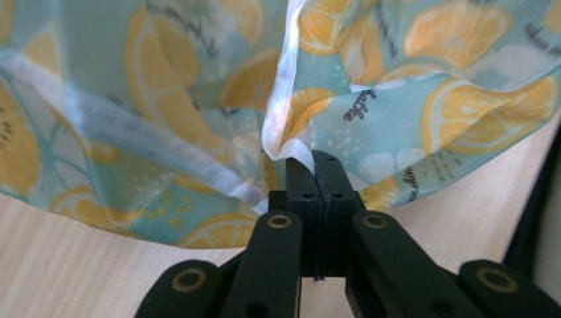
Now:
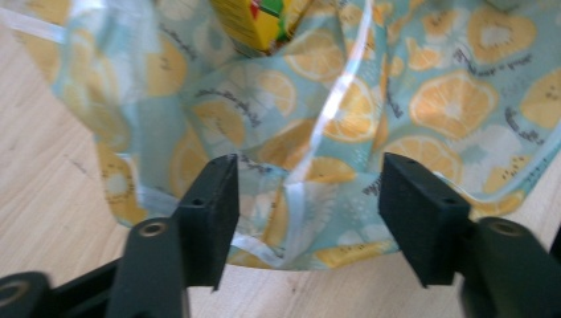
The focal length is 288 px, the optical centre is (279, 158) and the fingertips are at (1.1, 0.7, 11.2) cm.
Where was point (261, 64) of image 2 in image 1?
out of view
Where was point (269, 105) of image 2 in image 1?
[229, 28]
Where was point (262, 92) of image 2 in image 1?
[220, 10]
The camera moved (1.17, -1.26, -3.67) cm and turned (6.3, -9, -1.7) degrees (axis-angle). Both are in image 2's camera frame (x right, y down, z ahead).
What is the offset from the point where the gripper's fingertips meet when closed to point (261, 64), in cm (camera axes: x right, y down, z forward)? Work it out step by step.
In image 1: out of view, so can't triangulate
Estimated depth ≈ 19.6 cm
Right of the camera = (x − centre x) × depth ÷ focal length = (261 − 279) × 19.6 ÷ 288 = -1.2 cm
Down from the camera = (y − centre y) × depth ÷ focal length = (64 − 158) × 19.6 ÷ 288 = -6.4 cm
Offset = (right, down, depth) − fingertips = (-1.2, -6.4, 19.6) − (1.1, 0.7, 11.2) = (-2.3, -7.1, 8.4) cm
Is that point where the fingertips would close? no
